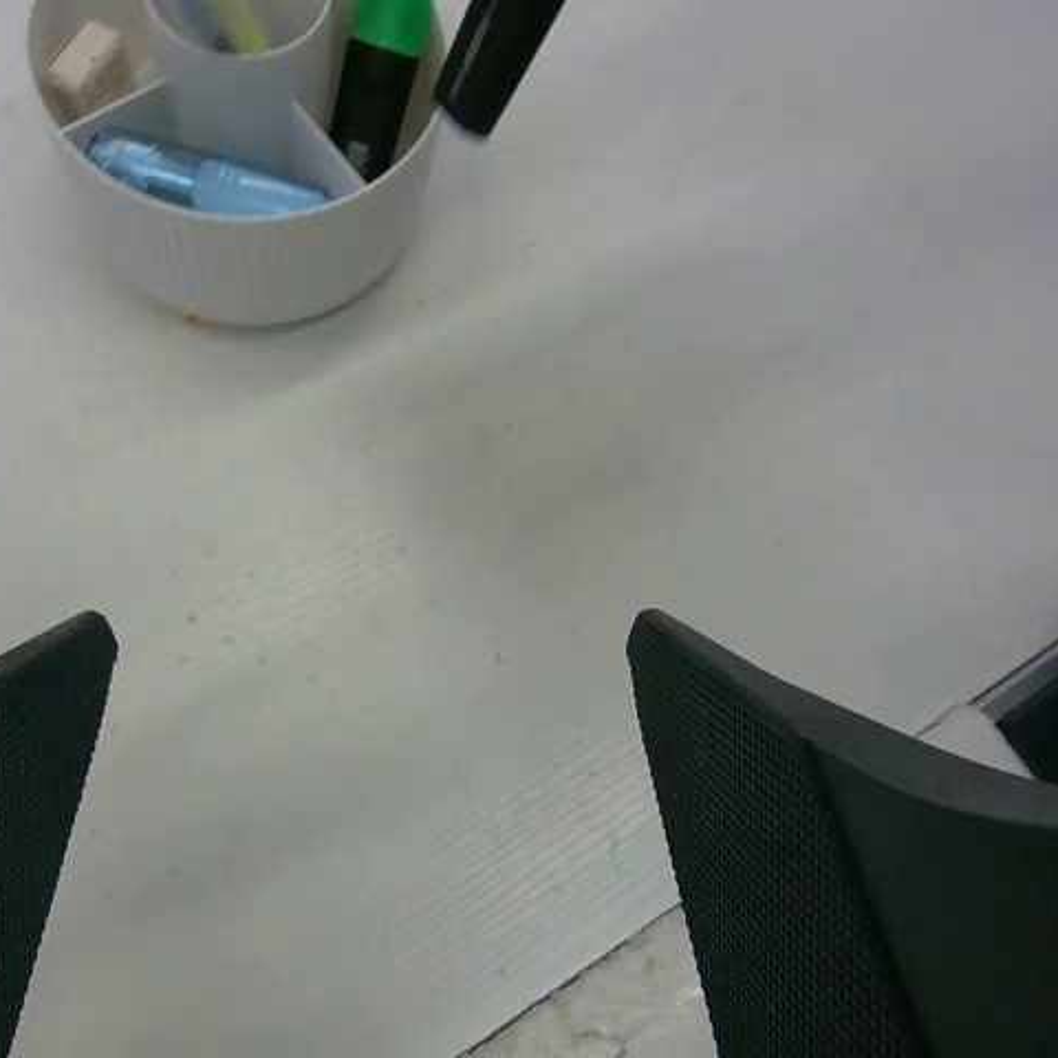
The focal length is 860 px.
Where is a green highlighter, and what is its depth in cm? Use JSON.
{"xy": [382, 54], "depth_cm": 31.7}
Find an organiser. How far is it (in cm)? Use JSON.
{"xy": [245, 109], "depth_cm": 29.0}
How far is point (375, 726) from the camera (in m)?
0.332
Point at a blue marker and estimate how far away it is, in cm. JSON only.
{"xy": [177, 175], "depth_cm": 29.5}
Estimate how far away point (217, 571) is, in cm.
34.3
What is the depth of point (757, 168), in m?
0.431
